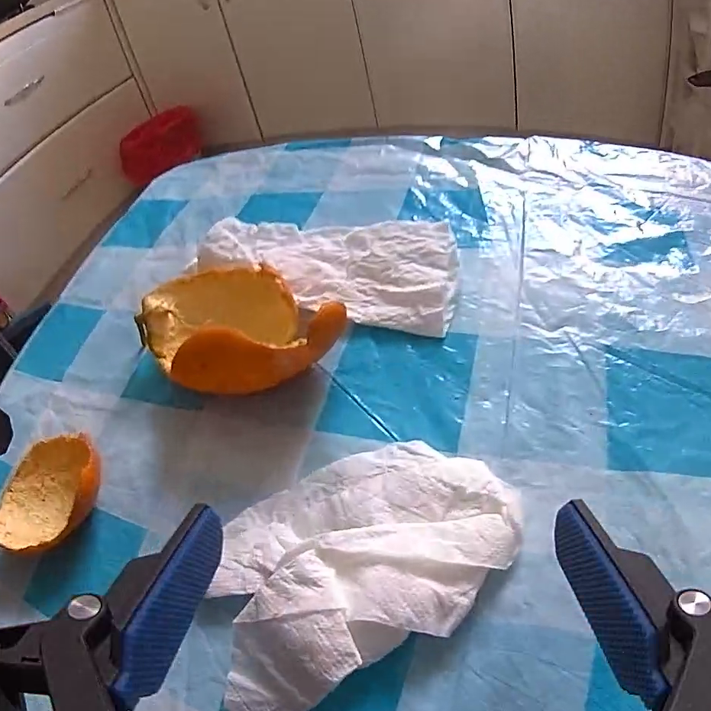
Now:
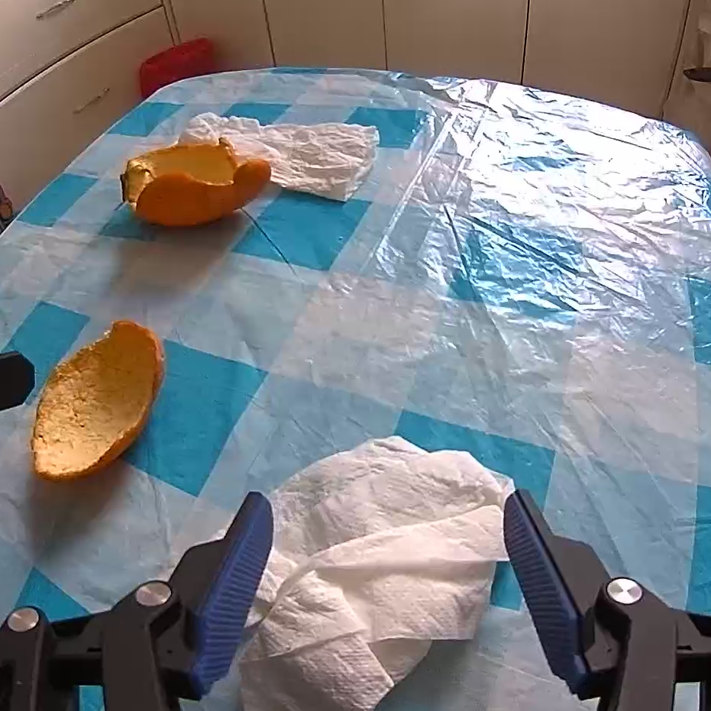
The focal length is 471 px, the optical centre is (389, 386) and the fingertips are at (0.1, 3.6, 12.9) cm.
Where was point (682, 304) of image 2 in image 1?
out of view
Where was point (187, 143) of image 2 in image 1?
[214, 267]
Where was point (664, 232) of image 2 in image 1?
out of view
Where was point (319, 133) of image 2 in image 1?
[379, 237]
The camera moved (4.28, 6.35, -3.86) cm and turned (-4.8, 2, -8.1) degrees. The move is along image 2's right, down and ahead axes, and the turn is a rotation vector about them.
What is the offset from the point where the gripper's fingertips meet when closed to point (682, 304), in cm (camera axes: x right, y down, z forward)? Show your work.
In image 1: out of view, so can't triangulate
Estimated depth ≈ 18.3 cm
Right of the camera ≈ 13.4 cm
Down from the camera ≈ -3.8 cm
From the fingertips = (right, down, depth) - fingertips = (13.4, -3.8, 18.3) - (0.1, 3.6, 12.9) = (13.3, -7.4, 5.4) cm
Would the fingertips close on that exact spot? no
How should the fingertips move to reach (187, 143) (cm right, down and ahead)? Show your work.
In image 1: (214, 267)
Lens distortion: too large to triangulate
Estimated depth ≈ 25.3 cm
Right of the camera ≈ -12.9 cm
Down from the camera ≈ -15.6 cm
From the fingertips = (right, down, depth) - fingertips = (-12.9, -15.6, 25.3) - (0.1, 3.6, 12.9) = (-13.0, -19.2, 12.4) cm
Would the fingertips close on that exact spot? no
